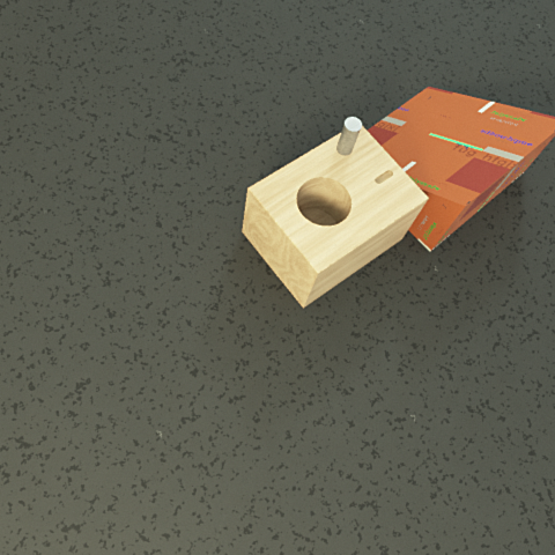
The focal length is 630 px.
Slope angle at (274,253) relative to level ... 90 degrees
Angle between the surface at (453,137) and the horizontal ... 33 degrees
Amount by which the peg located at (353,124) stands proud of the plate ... 25 mm
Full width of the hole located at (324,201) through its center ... 33 mm
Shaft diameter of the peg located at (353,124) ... 10 mm
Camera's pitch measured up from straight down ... 24 degrees
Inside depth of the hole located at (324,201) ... 38 mm
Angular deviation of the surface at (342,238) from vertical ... 90 degrees
